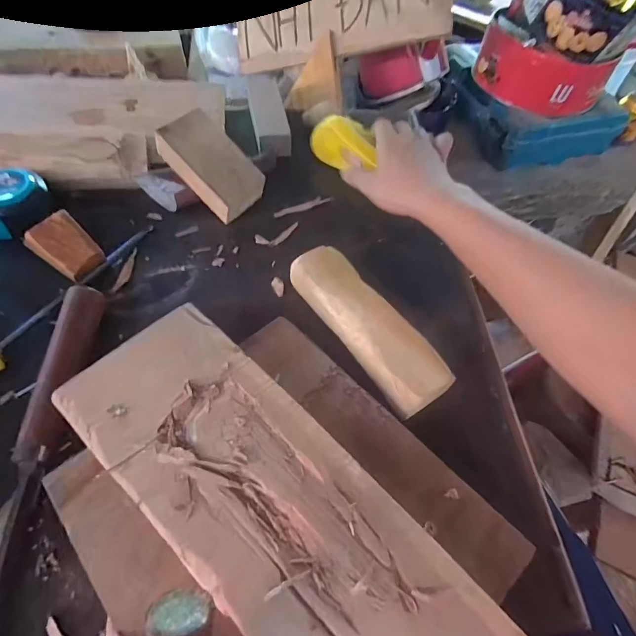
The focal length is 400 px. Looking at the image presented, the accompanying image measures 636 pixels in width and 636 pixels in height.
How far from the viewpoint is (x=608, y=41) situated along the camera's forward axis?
0.62 m

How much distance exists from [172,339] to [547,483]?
1060 millimetres

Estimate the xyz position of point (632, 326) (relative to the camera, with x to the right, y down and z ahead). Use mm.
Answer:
(199, 5, 251)

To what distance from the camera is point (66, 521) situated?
26.6 cm

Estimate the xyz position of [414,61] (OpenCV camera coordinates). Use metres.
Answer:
(0.164, -0.438, 0.680)

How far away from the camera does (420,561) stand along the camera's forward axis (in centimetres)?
24.2

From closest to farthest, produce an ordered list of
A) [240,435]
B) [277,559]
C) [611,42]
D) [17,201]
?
[277,559]
[240,435]
[17,201]
[611,42]

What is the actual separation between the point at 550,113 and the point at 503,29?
16.9cm

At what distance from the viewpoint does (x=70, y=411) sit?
27.9cm

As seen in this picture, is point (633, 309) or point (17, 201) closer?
point (633, 309)

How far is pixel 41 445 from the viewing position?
0.29 meters

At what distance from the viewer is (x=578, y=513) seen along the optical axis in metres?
0.56

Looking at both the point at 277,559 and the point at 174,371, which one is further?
the point at 174,371

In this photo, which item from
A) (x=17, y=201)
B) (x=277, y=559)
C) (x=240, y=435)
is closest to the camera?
(x=277, y=559)

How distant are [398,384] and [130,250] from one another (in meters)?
0.31

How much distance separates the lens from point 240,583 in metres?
0.23

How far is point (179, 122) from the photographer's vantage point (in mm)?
424

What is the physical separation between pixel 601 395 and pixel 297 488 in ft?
0.71

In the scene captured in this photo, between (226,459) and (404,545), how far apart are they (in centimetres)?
12.5

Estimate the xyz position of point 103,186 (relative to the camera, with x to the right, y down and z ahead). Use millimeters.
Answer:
(-241, -148, 447)

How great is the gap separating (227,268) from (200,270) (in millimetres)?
28

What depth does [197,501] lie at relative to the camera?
25.3 cm
